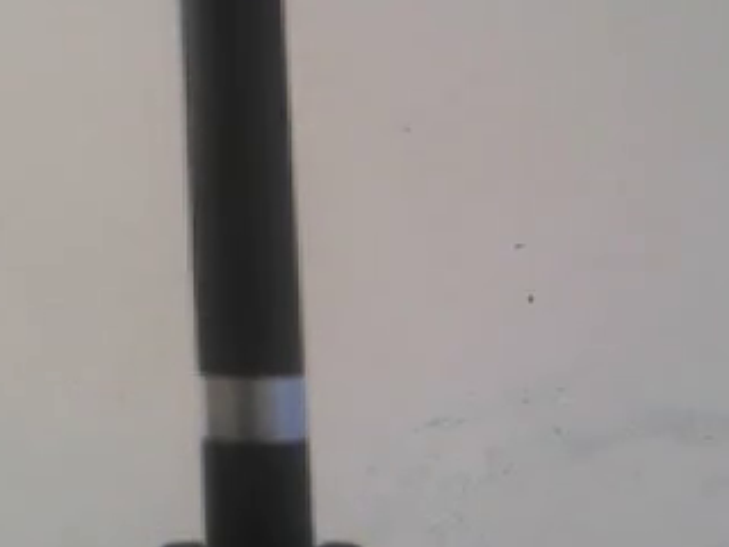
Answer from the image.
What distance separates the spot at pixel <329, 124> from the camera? 0.441 metres.
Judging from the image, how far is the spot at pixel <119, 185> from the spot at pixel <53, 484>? 0.139 metres.
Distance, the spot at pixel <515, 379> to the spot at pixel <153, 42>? 0.257 metres.
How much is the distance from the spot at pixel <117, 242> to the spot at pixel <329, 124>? 0.094 metres.
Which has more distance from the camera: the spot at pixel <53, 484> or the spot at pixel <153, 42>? The spot at pixel <153, 42>.
